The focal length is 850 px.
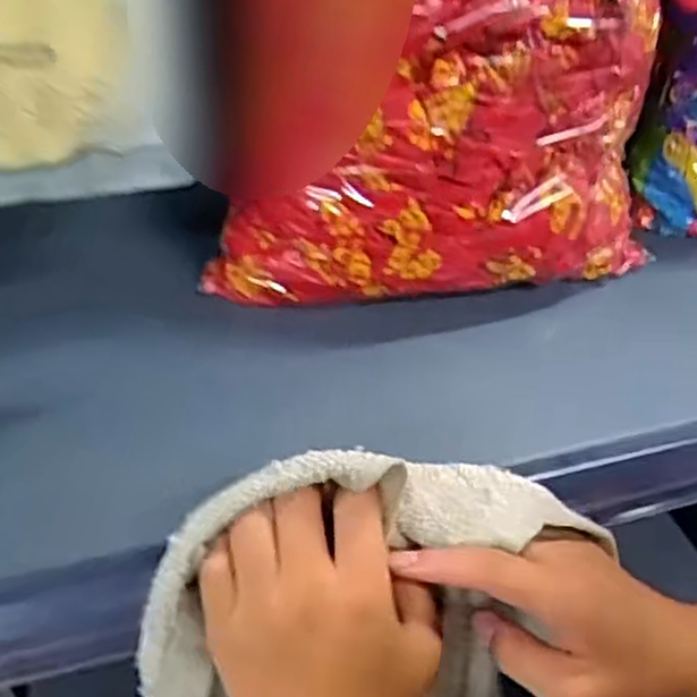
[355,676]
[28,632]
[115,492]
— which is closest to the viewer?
[355,676]

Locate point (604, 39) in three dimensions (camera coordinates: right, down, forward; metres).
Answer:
(0.146, -0.176, 0.480)

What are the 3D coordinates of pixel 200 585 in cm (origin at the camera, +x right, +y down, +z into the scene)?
(-6.6, 10.6, 38.8)

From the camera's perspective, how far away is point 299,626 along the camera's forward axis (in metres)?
0.36

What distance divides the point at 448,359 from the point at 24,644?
0.28m

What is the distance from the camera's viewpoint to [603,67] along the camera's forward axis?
0.49 meters

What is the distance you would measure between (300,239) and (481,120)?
124 millimetres

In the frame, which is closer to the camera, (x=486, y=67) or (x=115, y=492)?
(x=486, y=67)

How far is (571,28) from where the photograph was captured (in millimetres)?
465

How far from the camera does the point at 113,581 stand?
1.334 feet

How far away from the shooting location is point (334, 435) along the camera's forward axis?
52.1cm

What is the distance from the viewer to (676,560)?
0.73m

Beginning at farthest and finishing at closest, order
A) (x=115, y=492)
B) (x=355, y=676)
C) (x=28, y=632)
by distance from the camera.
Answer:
(x=115, y=492) → (x=28, y=632) → (x=355, y=676)

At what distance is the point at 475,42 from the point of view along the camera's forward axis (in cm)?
45.3

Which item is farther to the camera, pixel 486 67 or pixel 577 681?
pixel 486 67

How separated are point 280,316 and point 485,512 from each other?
194 mm

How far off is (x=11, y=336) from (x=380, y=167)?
23.0cm

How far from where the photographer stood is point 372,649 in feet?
1.20

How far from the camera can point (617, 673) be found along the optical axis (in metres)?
0.39

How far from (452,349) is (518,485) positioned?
4.94 inches

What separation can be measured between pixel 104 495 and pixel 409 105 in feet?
0.94

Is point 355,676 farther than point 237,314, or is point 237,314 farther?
point 237,314

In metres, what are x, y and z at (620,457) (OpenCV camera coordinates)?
(0.152, 0.061, 0.470)
